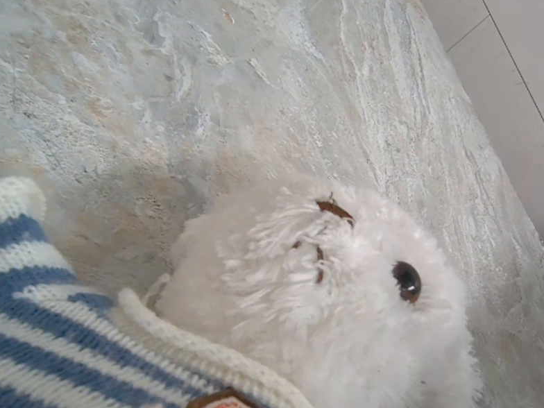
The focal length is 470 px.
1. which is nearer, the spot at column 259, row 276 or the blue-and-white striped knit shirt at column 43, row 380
The blue-and-white striped knit shirt at column 43, row 380
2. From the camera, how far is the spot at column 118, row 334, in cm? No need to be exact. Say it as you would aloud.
Thirteen centimetres
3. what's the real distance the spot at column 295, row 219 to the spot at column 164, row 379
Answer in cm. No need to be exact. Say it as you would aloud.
Six centimetres
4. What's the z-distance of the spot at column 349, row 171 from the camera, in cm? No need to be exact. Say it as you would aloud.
Thirty-seven centimetres
